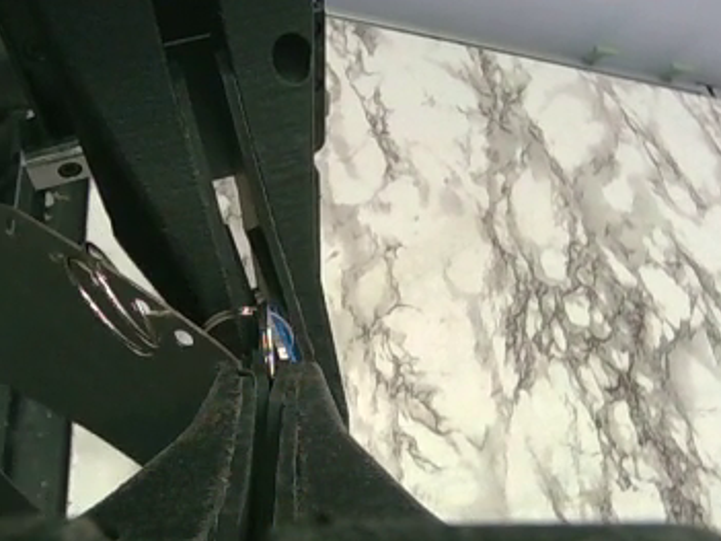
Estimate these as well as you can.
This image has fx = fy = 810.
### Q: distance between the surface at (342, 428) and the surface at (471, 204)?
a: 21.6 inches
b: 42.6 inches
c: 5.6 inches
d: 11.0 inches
a

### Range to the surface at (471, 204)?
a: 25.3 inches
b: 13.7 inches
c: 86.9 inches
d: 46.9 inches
a

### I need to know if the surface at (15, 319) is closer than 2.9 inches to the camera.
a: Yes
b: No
b

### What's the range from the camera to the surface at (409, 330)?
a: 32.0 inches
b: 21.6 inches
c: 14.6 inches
b

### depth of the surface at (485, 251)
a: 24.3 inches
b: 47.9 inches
a

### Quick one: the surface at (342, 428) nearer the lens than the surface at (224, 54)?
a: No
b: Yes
b

